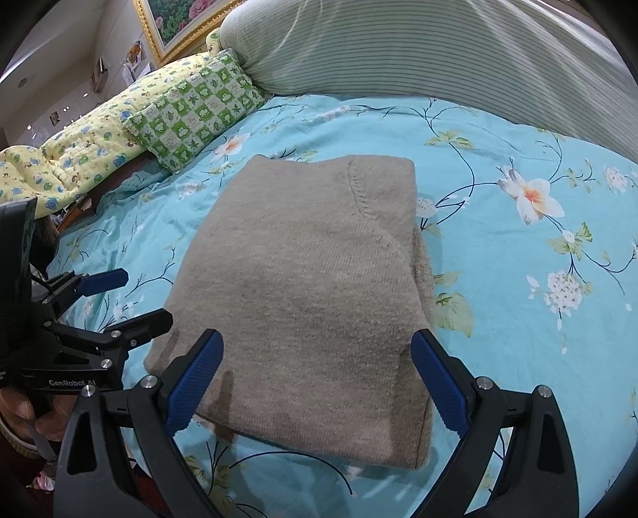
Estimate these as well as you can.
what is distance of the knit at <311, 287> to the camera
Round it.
0.16 m
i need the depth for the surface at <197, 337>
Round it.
0.16 m
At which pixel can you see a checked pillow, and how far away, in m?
<195, 111>, 0.45 m
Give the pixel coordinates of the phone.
not found
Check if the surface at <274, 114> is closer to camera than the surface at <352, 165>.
no
